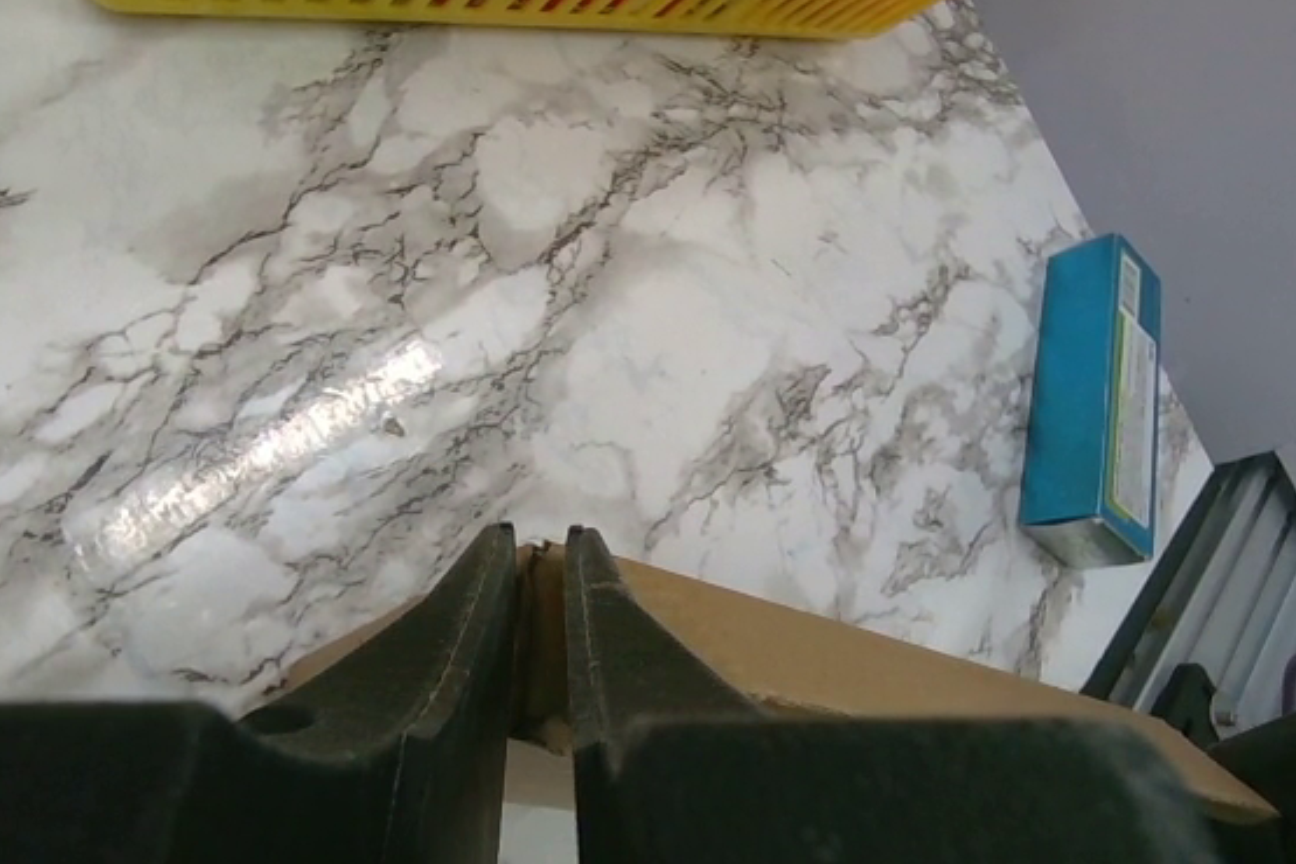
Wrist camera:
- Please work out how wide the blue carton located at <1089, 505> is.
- Somewhere near 63 millimetres.
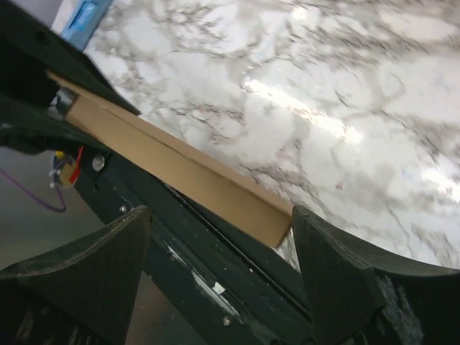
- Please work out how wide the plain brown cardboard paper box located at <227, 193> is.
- Somewhere near 33 millimetres.
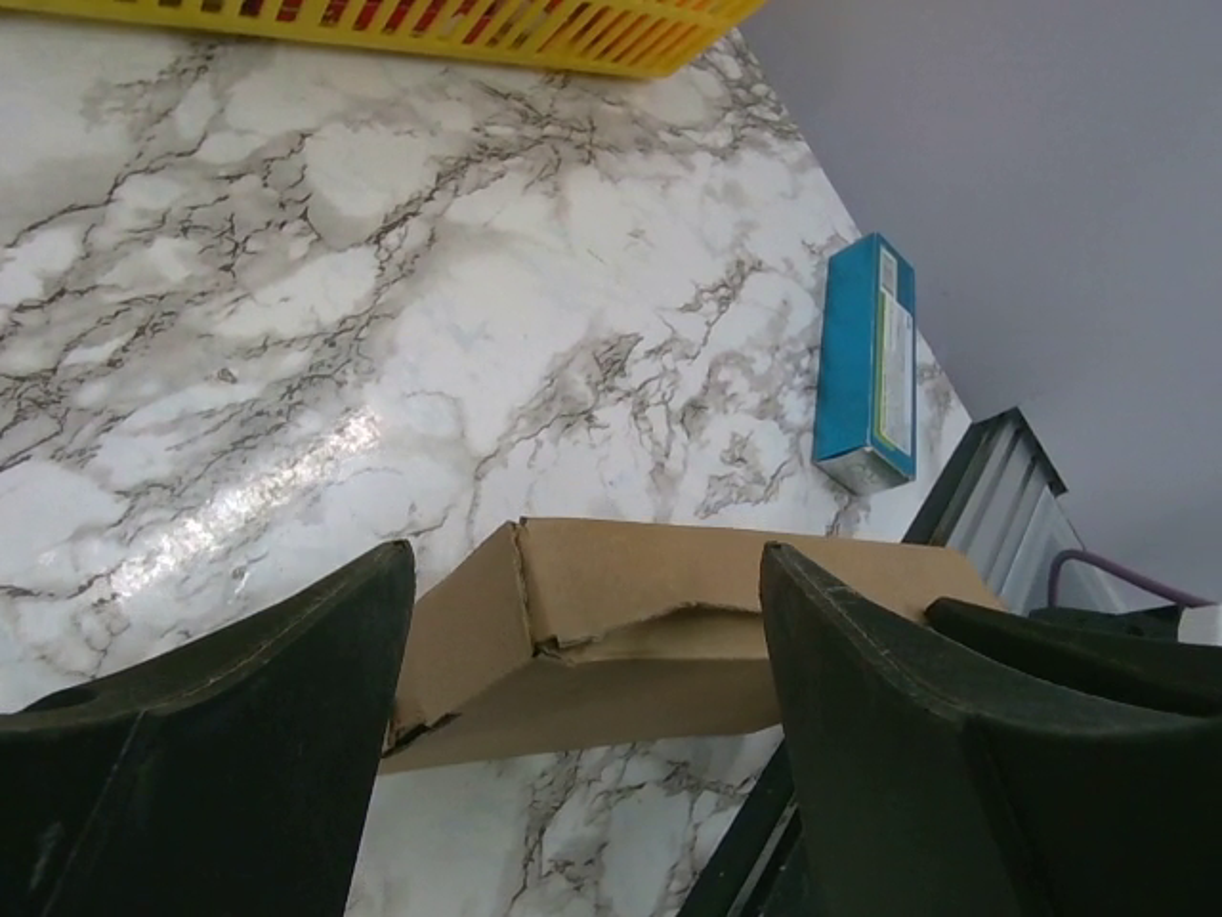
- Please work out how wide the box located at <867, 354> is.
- Somewhere near 63 millimetres.
